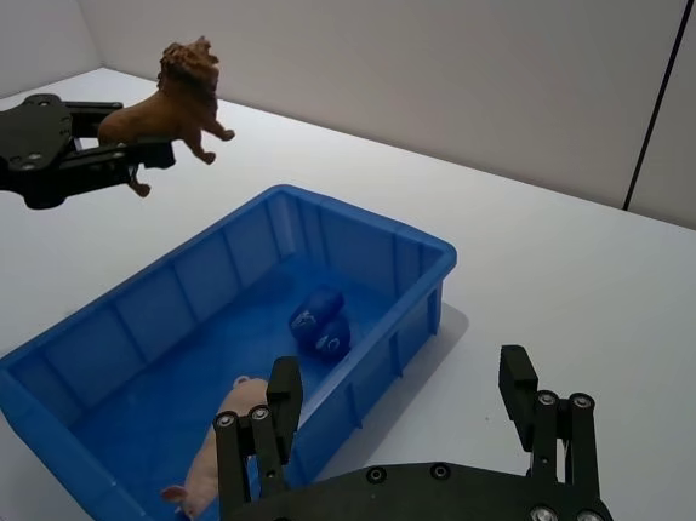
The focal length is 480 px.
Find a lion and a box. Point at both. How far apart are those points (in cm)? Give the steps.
Lion: pixel (182, 108), depth ~ 29.1 cm
Box: pixel (114, 395), depth ~ 33.2 cm
Difference across the image ~ 20.0 cm
Depth difference = 33.2 - 29.1 = 4.1 cm
Distance = sqrt(difference across the image**2 + depth difference**2) = sqrt(20.0**2 + 4.1**2) = 20.4 cm
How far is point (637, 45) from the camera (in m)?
0.402
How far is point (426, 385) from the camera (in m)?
0.331
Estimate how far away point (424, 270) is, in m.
0.355
